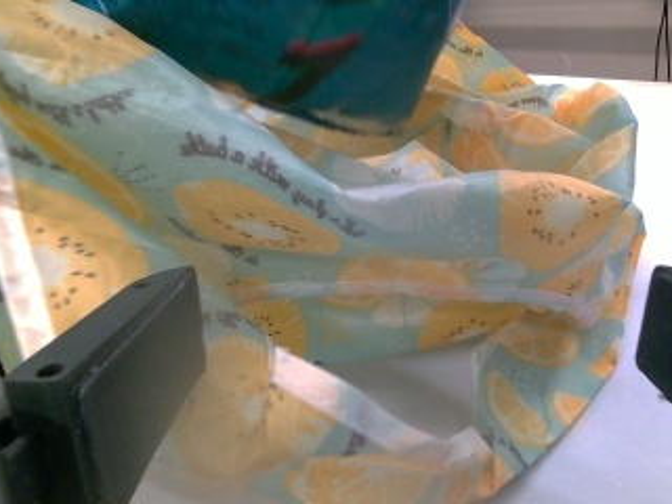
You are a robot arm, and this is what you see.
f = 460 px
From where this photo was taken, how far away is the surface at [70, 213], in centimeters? ~12.2 centimeters
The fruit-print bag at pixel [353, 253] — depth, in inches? ~5.8 inches
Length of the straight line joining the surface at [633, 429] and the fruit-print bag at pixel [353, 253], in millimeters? ~132 millimeters
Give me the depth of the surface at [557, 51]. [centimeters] ~141.2 centimeters
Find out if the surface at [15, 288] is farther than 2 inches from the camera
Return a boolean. true
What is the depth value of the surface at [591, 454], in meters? ~0.166 meters
